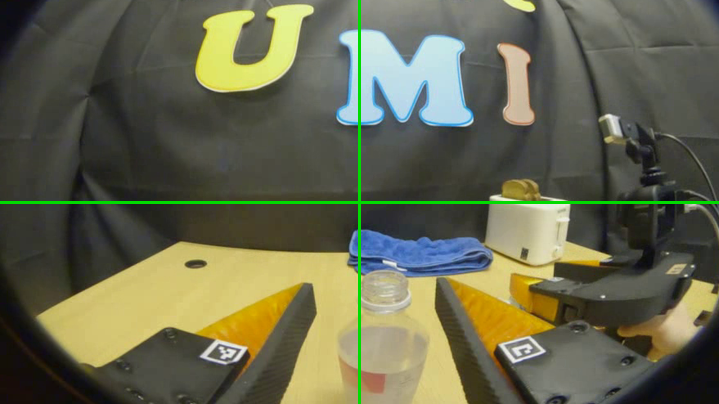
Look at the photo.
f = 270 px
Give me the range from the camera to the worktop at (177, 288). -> approx. 16.3in
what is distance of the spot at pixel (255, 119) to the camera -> approx. 23.9in
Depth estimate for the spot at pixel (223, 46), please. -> approx. 22.0in
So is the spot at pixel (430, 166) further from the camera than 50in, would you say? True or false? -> false
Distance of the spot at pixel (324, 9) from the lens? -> approx. 22.2in
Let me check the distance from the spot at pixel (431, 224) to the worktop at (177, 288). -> approx. 25.1in
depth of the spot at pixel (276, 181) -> approx. 24.9in
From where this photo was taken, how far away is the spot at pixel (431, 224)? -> approx. 26.6in
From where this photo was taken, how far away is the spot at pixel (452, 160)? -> approx. 25.5in
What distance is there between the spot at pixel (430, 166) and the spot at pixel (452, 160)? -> approx. 2.6in
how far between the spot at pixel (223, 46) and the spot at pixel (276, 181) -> approx. 19.5in
